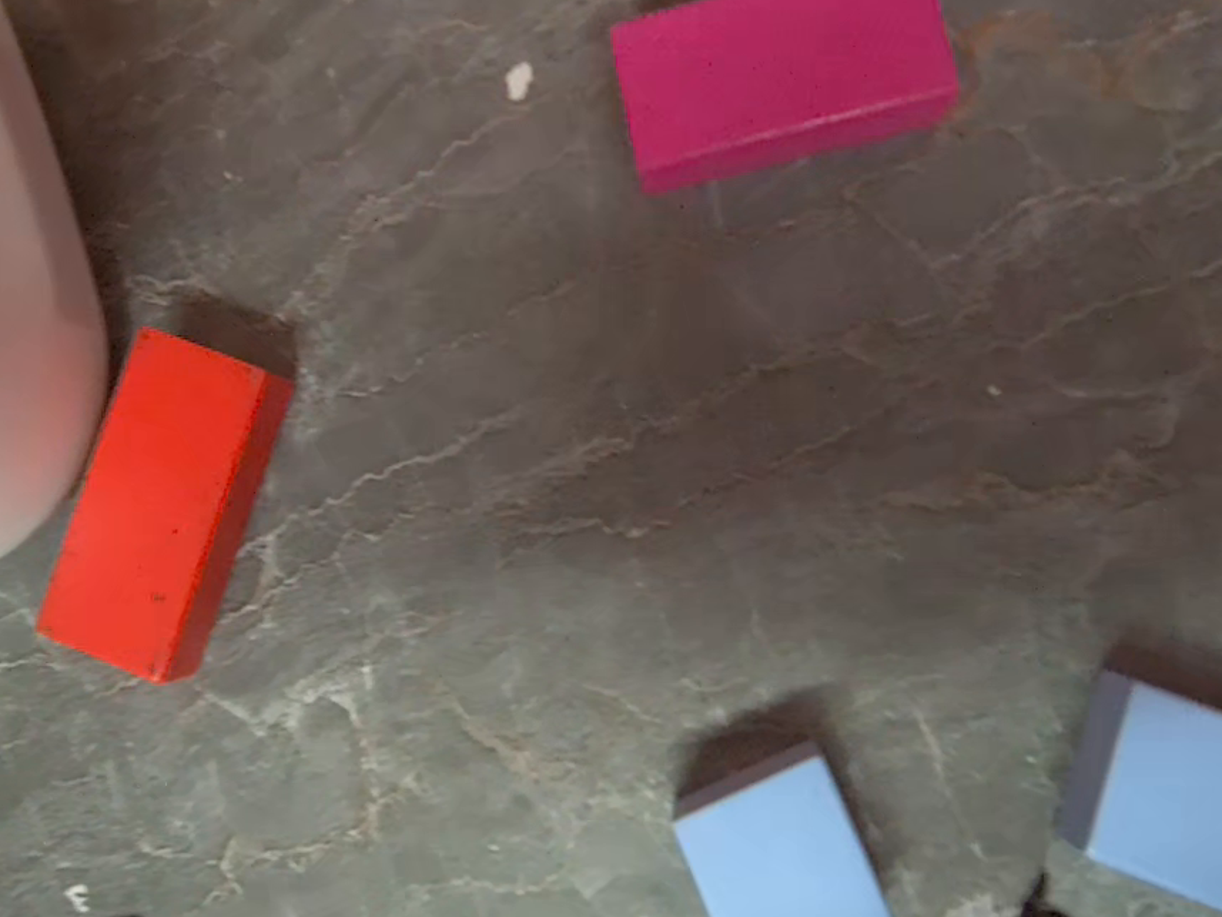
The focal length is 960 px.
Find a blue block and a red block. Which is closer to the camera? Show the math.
Blue block: pixel (1191, 790), depth ≈ 15.7 cm
Red block: pixel (193, 422), depth ≈ 18.8 cm
Depths: 15.7 < 18.8
Answer: blue block
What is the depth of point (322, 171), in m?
0.206
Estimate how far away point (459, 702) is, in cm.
19.0
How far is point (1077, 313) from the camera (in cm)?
18.2
